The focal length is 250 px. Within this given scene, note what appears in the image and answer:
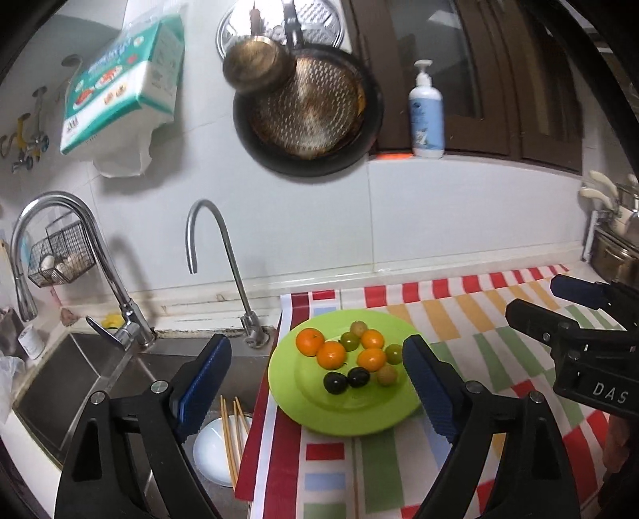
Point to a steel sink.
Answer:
(80, 379)

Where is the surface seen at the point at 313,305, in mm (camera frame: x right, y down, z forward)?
(-6, 62, 453)

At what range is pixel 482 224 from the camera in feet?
1.339

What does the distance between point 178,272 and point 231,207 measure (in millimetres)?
195

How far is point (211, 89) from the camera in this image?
0.295m

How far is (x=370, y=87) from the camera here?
276 millimetres

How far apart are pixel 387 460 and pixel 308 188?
1.291ft

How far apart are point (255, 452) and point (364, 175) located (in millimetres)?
421

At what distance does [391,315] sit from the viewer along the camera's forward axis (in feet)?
1.229

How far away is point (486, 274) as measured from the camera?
1.431 ft

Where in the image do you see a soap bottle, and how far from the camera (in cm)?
[426, 111], 32.0 cm

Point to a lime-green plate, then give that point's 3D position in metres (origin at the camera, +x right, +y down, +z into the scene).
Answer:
(304,403), at (-0.015, 0.157, 0.263)

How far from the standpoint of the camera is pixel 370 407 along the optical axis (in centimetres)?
25.1

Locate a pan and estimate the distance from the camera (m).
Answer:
(308, 115), 0.291 m

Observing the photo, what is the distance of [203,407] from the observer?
75 mm

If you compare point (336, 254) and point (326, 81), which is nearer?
point (326, 81)

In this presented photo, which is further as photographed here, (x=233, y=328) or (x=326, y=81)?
(x=233, y=328)

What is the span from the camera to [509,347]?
0.280 m

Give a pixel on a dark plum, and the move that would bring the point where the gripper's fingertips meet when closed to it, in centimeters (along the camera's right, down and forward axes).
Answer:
(334, 382), offset (2.2, 9.7, 14.0)

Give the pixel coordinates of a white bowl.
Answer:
(212, 443)

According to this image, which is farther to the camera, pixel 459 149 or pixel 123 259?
pixel 123 259

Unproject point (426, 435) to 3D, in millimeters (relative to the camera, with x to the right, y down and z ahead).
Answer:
(121, 181, 207)

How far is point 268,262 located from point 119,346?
13.75 inches
